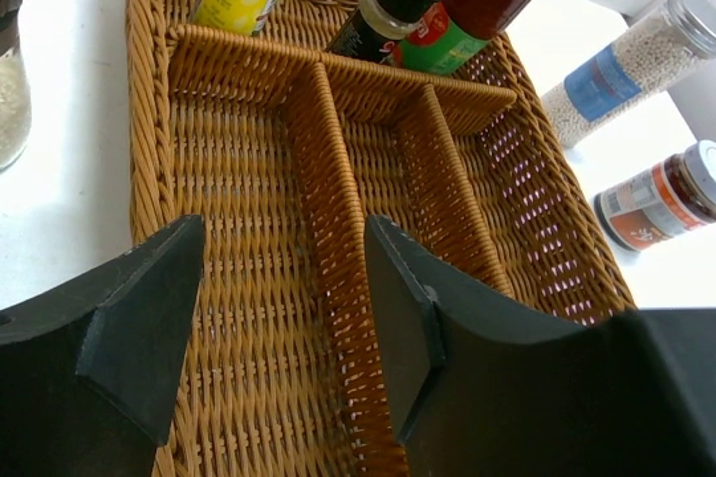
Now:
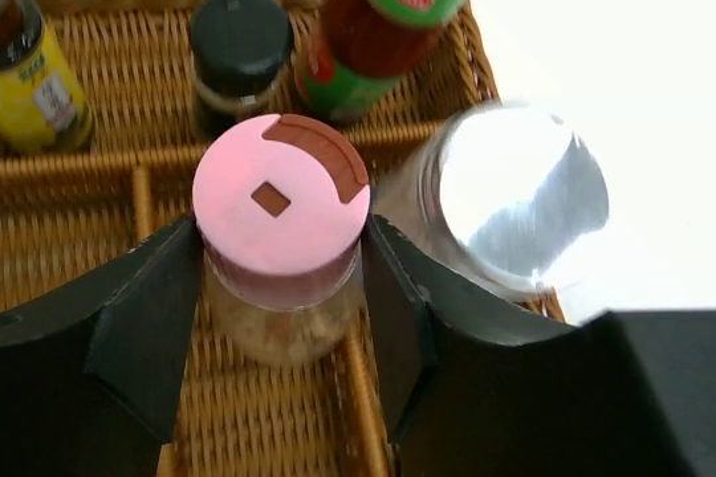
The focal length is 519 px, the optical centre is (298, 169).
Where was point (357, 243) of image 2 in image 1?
moved
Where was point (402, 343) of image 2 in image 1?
on the gripper
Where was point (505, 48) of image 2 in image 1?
hidden
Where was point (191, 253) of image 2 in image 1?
on the gripper
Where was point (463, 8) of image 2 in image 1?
hidden
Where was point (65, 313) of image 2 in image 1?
on the gripper
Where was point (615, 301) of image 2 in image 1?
hidden
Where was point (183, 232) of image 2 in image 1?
on the gripper
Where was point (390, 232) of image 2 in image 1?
on the gripper
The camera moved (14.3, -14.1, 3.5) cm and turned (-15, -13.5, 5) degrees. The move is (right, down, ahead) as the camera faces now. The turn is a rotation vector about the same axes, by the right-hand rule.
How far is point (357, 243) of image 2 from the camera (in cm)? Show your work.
In image 1: it moved, so can't triangulate
Depth ≈ 13.5 cm
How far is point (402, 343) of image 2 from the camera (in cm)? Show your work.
In image 1: it moves with the camera, so can't triangulate
Depth ≈ 8.3 cm
